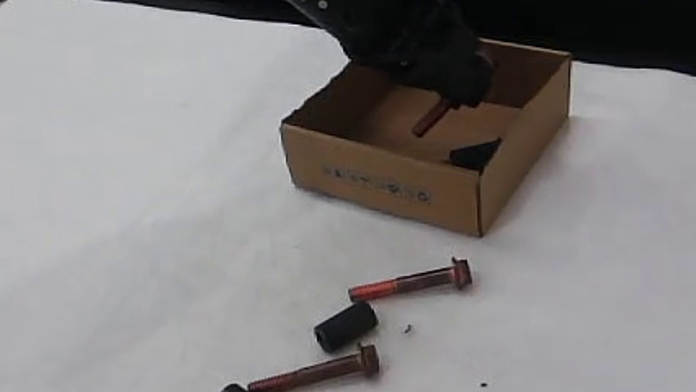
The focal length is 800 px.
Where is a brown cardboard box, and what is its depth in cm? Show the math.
Location: (350, 146)
Edges: (303, 106), (543, 148)
Span in the image = sqrt((543 - 303)**2 + (148 - 106)**2) = 244 px
True span ~ 16.8 cm
Distance = focal length * true span / span in the image = 800 * 16.8 / 244 = 55.1 cm
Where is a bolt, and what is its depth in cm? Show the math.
Location: (365, 360)
Edges: (256, 381), (378, 359)
Span in the image = sqrt((378 - 256)**2 + (381 - 359)**2) = 124 px
True span ~ 6.9 cm
Distance = focal length * true span / span in the image = 800 * 6.9 / 124 = 44.5 cm
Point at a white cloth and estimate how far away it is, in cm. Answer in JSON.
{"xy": [79, 245], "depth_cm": 56.0}
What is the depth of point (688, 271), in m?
0.466
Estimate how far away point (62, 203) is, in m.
0.599
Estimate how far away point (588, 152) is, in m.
0.556
